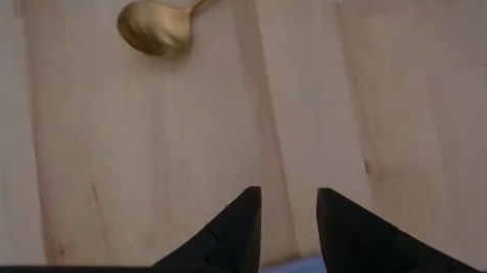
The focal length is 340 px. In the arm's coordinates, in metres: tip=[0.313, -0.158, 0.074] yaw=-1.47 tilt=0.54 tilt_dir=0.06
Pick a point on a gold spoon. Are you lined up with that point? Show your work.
Gold spoon: pixel (154, 25)
Where the gripper would land: (279, 210)
Offset right in the picture ≈ -0.069 m
Offset up in the picture ≈ 0.100 m
Picture right, in the arm's axes = (cos(yaw), sin(yaw)) = (cos(-1.47), sin(-1.47)) = (0.101, -0.995)
Picture up, in the arm's axes = (-sin(yaw), cos(yaw)) = (0.995, 0.101)
Move = offset right * picture right + offset up * picture up = -0.069 * (0.101, -0.995) + 0.100 * (0.995, 0.101) = (0.093, 0.079) m
Goal = tip + move = (0.313, -0.158) + (0.093, 0.079) = (0.406, -0.079) m
Length of the move = sqrt(0.093^2 + 0.079^2) = 0.122 m
Lined up (within 0.02 m)? 0.122 >= 0.02, so no
